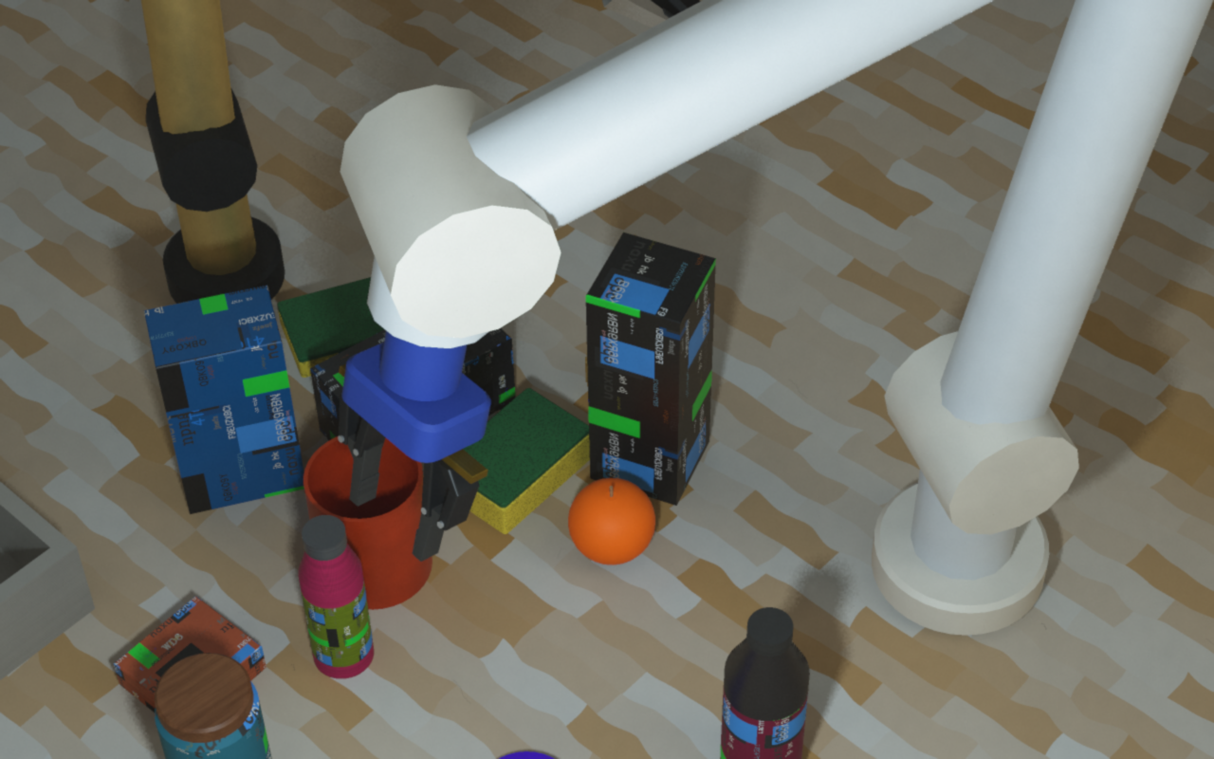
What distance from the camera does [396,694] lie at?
1.645 m

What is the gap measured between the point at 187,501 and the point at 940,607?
577mm

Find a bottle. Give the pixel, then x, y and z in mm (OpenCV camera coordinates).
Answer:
(764,692), at (104, 205, 1491)

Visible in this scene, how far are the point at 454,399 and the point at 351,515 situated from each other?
1.297 ft

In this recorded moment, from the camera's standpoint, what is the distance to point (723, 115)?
1259mm

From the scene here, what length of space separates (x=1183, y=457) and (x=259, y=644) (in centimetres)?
73.0

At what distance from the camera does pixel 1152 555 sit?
1.723 metres

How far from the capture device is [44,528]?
5.433ft

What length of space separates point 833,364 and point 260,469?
472 millimetres

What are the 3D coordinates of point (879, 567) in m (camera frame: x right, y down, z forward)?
(0.202, 0.140, 1.686)

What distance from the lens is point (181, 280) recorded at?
6.174 ft

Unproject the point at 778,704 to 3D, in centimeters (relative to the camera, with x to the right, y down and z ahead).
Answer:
(11.3, 21.3, 149.5)

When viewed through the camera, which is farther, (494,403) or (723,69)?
(494,403)

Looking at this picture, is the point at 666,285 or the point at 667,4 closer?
the point at 666,285

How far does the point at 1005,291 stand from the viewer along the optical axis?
4.831 ft

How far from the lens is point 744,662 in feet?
4.896

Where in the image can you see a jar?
[210, 711]

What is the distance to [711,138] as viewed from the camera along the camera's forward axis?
4.169 ft

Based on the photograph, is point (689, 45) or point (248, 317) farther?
point (248, 317)
